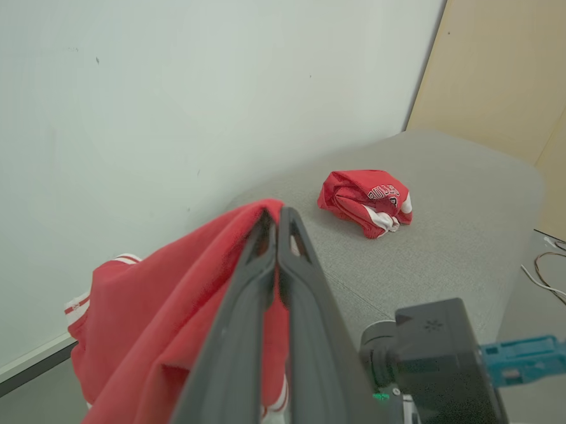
Query: How much is the width of the red garment near (364, 194)? (Unit: millimeters)
Result: 118
Query: what is distance of the red garment near (364, 194) to the camera
(Unit: millimeters)
Result: 595
